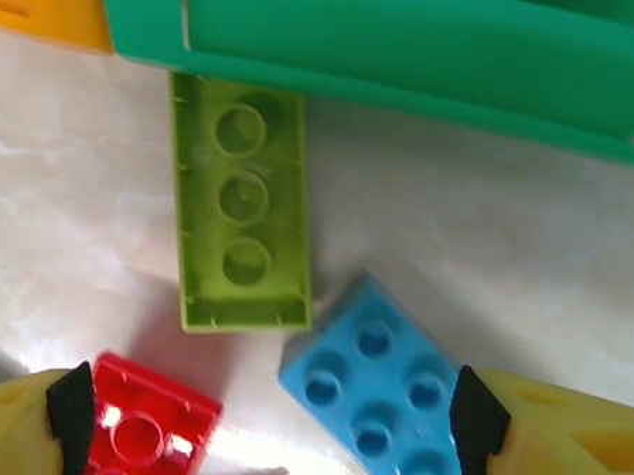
Trimming the picture from its right side, which would disappear sooner: the loose lime brick seen at (241,202) or the red brick seen at (142,437)?
Answer: The loose lime brick.
Imagine a barrier running down the left edge of the frame. Which would be nearer to it sideways, the red brick seen at (142,437) or the loose lime brick seen at (241,202)?
Answer: The red brick.
To drag a selection box from the center of the loose lime brick seen at (241,202) to the center of the red brick seen at (142,437) in top-origin pixel coordinates, would the y displacement be negative or positive?
Answer: Positive.
